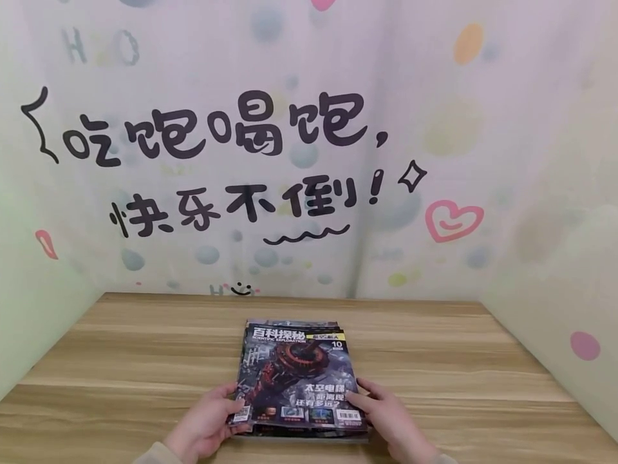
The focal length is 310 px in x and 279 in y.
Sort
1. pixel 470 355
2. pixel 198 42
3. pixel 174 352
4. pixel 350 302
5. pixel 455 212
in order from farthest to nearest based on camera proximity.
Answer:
pixel 350 302 > pixel 455 212 > pixel 470 355 > pixel 174 352 > pixel 198 42

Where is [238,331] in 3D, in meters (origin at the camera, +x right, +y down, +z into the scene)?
(-0.160, 0.249, 0.679)

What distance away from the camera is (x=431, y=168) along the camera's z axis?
0.71 metres

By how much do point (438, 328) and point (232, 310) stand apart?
1.617 feet

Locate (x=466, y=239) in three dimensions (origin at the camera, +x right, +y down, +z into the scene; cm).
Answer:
(36.9, 1.9, 77.9)

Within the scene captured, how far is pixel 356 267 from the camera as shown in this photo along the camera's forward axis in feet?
2.61

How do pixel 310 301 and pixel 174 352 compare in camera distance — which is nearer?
pixel 174 352

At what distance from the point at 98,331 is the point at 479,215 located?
0.91 meters

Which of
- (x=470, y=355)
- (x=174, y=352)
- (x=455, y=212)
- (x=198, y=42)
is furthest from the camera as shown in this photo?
(x=455, y=212)

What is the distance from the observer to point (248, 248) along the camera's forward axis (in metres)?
0.74

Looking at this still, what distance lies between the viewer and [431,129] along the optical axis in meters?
0.66

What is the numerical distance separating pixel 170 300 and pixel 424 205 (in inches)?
26.99

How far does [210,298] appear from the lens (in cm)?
80.4

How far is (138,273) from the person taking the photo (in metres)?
0.74

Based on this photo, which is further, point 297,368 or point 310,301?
point 310,301

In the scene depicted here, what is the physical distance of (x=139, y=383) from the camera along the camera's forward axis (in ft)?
1.74

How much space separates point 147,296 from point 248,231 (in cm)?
35.8

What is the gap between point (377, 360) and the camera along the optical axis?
63.1 centimetres

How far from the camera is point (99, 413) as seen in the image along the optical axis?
0.47 metres

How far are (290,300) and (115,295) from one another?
473mm

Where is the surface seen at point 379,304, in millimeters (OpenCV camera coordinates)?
(183, 211, 836)

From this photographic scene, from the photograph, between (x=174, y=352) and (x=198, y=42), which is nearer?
(x=198, y=42)

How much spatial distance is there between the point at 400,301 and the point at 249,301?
0.40m
